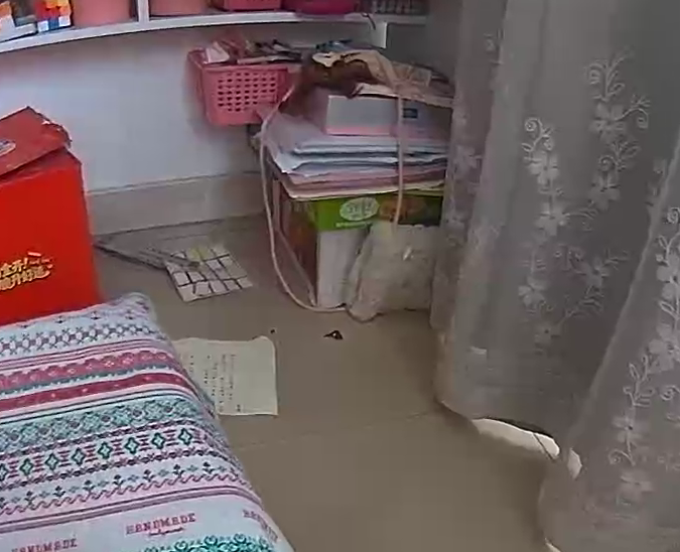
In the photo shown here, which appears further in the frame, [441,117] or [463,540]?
[441,117]

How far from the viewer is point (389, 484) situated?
0.706m

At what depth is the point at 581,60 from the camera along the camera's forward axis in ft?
1.813

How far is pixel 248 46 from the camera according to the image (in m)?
1.089

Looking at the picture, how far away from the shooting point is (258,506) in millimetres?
366

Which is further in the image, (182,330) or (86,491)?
(182,330)

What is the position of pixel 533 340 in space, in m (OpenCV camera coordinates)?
(0.227, 0.069, 0.701)

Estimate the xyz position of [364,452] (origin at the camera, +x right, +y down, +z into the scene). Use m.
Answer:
(0.032, 0.217, 0.747)

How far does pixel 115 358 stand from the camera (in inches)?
17.92

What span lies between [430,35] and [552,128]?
521 millimetres

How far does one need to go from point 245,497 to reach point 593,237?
1.504 feet

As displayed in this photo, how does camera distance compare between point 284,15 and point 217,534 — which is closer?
point 217,534

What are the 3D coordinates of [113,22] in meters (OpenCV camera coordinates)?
(-0.347, -0.427, 0.905)

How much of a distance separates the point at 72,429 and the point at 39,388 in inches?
2.23

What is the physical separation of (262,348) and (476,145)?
427 mm

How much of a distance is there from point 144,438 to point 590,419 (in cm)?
41.2

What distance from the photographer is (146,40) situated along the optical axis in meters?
1.065

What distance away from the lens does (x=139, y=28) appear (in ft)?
2.922

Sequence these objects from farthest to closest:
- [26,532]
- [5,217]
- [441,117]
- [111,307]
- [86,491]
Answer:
[441,117] → [5,217] → [111,307] → [86,491] → [26,532]

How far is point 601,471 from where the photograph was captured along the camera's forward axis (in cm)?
53.5

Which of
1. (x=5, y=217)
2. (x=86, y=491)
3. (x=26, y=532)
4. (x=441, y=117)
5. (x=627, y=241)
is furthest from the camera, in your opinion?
(x=441, y=117)

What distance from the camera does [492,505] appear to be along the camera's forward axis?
0.685 metres

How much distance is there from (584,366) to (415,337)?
0.327 meters
